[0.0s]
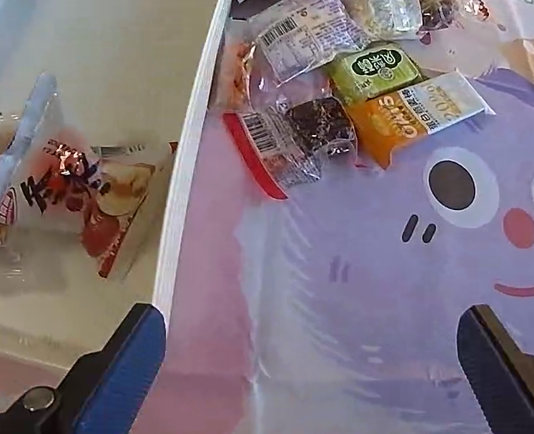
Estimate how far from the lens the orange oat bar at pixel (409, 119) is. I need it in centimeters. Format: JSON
{"value_cm": 30.2}
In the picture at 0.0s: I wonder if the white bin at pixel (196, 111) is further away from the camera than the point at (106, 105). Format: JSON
{"value": false}
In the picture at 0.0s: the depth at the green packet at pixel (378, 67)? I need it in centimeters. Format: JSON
{"value_cm": 31.9}
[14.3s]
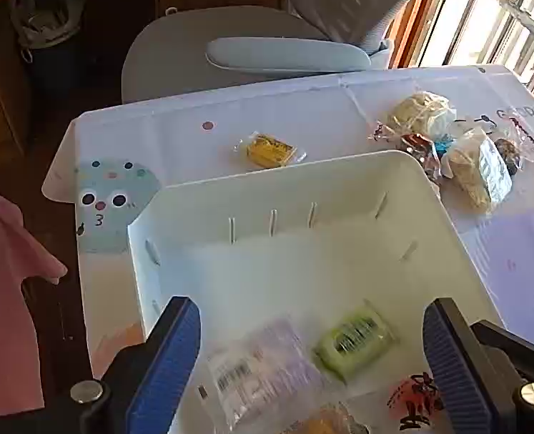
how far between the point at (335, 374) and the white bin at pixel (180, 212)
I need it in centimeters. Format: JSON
{"value_cm": 18.1}
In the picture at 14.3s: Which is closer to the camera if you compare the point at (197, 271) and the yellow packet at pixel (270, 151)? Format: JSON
{"value": "point at (197, 271)"}
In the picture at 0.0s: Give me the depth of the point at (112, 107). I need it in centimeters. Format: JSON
{"value_cm": 30.5}
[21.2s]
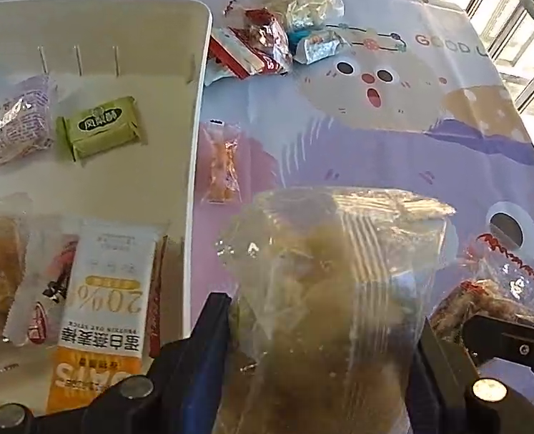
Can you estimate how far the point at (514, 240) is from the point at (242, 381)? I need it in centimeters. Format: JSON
{"value_cm": 36.2}
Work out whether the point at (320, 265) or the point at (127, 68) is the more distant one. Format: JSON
{"value": "point at (127, 68)"}
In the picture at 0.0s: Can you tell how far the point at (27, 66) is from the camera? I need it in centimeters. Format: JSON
{"value_cm": 31.3}
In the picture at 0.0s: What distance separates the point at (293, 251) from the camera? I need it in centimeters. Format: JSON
{"value_cm": 28.2}
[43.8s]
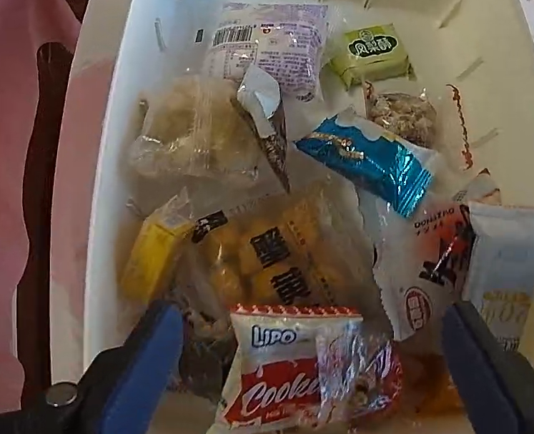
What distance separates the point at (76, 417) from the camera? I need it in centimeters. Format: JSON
{"value_cm": 7.4}
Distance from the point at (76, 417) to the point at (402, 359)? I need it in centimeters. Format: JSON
{"value_cm": 19.0}
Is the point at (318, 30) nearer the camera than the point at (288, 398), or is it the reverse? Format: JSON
{"value": "point at (288, 398)"}
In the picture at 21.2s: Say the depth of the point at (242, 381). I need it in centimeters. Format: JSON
{"value_cm": 9.6}
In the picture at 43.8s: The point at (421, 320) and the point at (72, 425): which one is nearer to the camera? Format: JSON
{"value": "point at (72, 425)"}
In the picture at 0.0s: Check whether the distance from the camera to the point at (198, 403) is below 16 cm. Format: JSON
{"value": false}
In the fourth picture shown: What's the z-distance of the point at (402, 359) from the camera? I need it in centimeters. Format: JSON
{"value_cm": 22.3}
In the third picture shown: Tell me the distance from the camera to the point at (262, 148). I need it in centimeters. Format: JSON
{"value_cm": 37.2}
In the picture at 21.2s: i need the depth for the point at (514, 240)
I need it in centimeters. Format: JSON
{"value_cm": 36.8}
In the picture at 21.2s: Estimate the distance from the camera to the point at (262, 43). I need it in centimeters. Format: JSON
{"value_cm": 37.9}
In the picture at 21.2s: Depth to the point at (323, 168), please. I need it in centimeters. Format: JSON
{"value_cm": 37.3}
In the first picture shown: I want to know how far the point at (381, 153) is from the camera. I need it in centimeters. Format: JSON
{"value_cm": 29.7}
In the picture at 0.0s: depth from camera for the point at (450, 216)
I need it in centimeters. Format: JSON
{"value_cm": 30.0}
